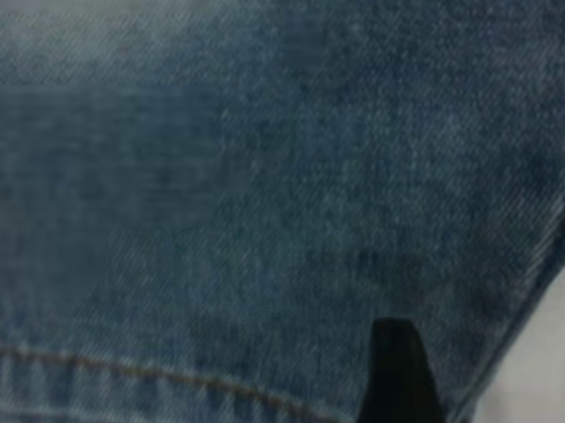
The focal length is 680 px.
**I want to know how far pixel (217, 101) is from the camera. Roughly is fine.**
approx. 14 cm

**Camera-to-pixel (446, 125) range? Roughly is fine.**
approx. 13 cm

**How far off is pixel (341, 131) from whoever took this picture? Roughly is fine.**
approx. 13 cm

